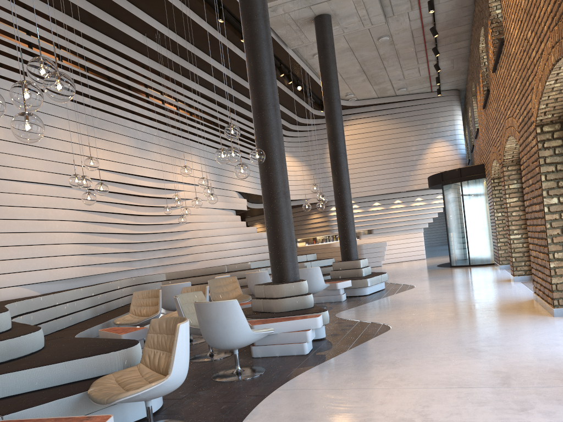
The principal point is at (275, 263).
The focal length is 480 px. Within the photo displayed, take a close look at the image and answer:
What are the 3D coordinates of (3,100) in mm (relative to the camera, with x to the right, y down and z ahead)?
(-1499, -898, 2668)

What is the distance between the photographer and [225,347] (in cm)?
451

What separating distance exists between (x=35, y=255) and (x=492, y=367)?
19.7ft

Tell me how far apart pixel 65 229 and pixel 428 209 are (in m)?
15.1

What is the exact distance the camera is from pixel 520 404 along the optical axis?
3.10 m

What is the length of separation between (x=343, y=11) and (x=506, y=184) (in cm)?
499

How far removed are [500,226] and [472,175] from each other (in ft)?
7.18

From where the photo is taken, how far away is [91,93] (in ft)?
27.3

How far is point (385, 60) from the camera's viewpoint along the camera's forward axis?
13.9 m

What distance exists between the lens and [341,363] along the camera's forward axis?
4.65 meters

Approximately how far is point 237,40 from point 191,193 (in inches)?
143

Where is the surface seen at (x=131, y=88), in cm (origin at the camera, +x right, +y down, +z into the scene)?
(-289, -350, 969)

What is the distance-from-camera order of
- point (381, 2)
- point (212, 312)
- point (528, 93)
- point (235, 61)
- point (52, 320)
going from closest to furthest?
1. point (212, 312)
2. point (528, 93)
3. point (52, 320)
4. point (381, 2)
5. point (235, 61)

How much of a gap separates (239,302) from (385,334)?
3.02m

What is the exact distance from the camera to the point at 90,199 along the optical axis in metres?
5.75

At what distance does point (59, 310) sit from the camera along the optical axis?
692 centimetres

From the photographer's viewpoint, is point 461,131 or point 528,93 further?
point 461,131

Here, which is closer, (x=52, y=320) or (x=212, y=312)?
(x=212, y=312)

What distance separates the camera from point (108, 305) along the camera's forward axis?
8.85 meters

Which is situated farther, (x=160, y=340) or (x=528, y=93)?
(x=528, y=93)

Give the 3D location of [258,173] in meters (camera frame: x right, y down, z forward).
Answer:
(-0.56, -2.82, 15.29)

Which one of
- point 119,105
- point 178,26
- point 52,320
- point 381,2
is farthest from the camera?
point 381,2

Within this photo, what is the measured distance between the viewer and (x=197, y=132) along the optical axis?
11.8 metres
